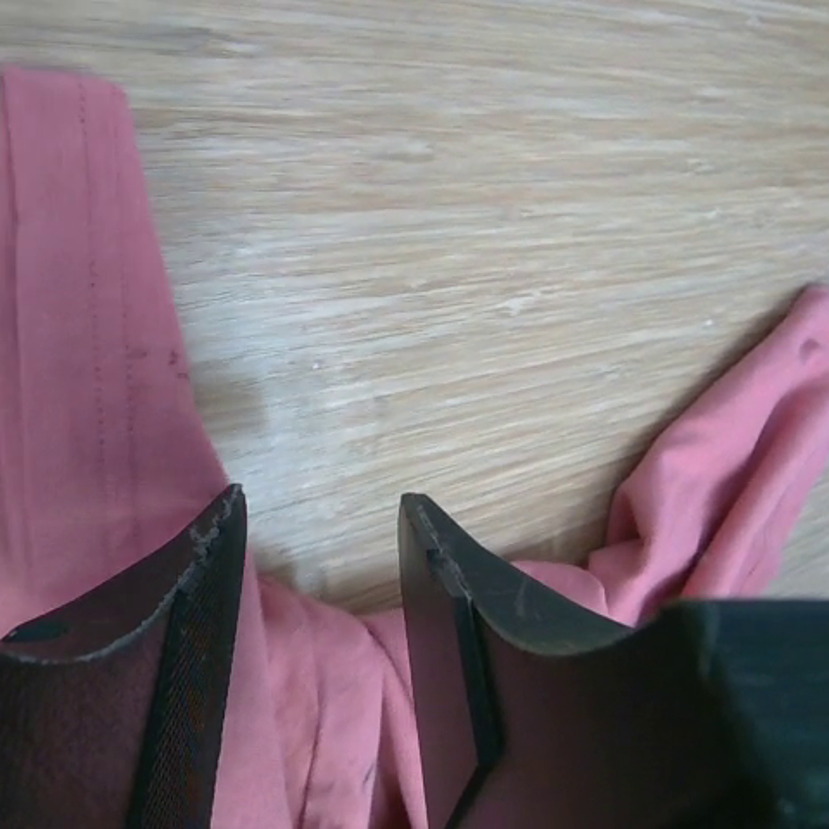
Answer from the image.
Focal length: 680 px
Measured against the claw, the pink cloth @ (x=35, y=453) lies left.
